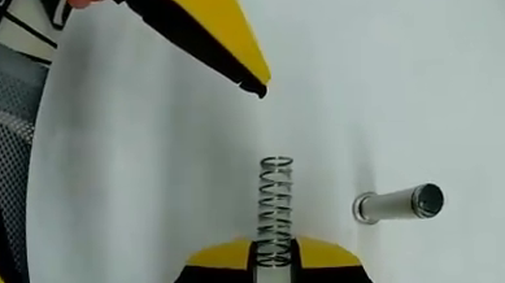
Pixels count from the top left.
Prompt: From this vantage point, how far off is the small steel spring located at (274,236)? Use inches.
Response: 4.7

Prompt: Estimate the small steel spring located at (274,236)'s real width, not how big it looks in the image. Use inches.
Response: 0.6

